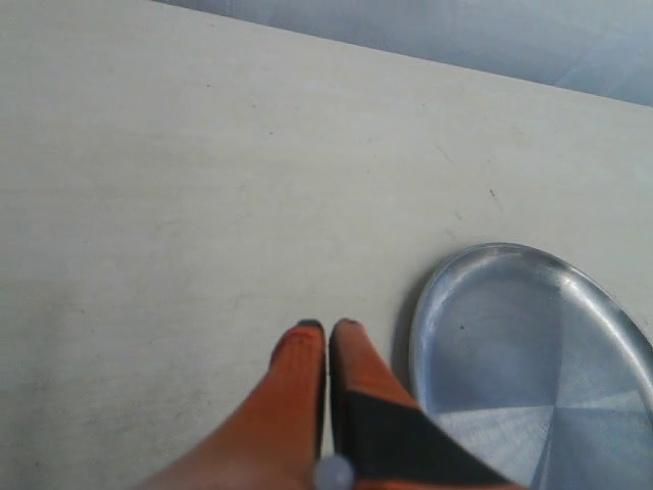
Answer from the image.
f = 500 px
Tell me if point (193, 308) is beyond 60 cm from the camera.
nope
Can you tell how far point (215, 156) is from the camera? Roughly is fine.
approximately 37 cm
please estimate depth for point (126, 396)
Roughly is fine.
approximately 27 cm
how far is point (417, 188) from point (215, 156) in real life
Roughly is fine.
approximately 17 cm
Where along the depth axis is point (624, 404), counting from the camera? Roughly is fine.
approximately 39 cm
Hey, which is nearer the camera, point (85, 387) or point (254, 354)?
point (85, 387)
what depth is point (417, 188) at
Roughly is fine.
approximately 44 cm
